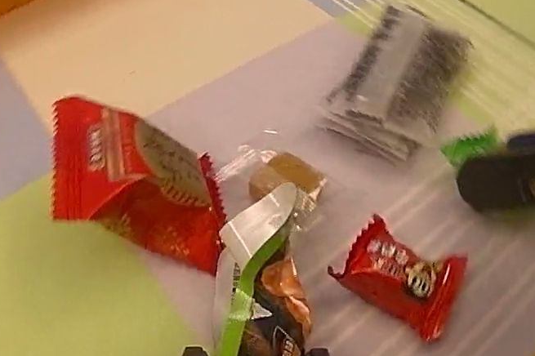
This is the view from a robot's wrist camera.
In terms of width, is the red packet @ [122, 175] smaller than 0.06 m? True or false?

True.

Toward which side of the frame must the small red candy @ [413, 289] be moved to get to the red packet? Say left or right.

Left.

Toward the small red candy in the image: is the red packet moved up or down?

Down.

